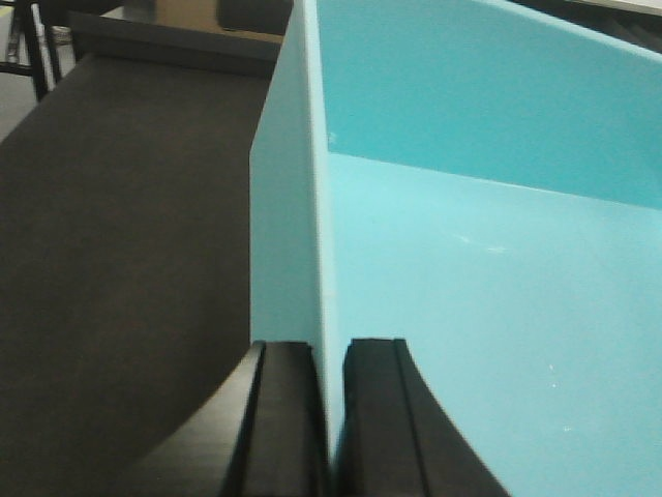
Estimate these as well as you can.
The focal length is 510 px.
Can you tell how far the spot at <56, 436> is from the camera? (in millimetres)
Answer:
Approximately 417mm.
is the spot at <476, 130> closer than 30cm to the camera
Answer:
Yes.
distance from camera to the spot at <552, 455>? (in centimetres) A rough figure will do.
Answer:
Approximately 22cm.
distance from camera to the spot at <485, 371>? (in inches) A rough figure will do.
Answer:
Approximately 9in.
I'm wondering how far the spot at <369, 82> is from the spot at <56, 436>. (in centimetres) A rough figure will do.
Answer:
Approximately 38cm.
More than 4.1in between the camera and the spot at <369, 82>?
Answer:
Yes.
